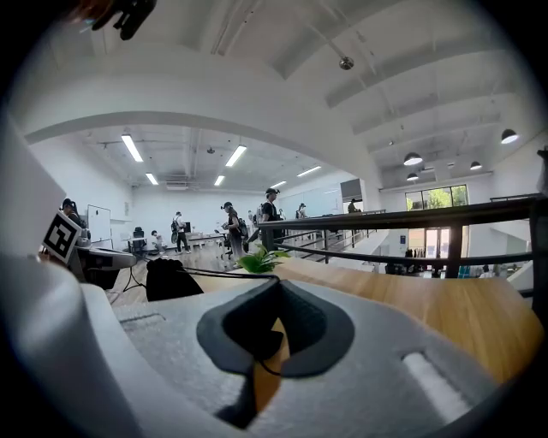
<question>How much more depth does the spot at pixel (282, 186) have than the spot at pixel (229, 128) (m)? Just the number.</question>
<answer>4.54</answer>
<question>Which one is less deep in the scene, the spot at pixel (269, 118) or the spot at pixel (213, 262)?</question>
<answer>spot at pixel (269, 118)</answer>
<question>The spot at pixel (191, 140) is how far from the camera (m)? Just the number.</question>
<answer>2.93</answer>
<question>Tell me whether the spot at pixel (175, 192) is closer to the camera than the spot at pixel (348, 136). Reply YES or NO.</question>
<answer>NO.</answer>
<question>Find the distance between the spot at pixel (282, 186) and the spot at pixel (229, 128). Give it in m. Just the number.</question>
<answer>4.63</answer>
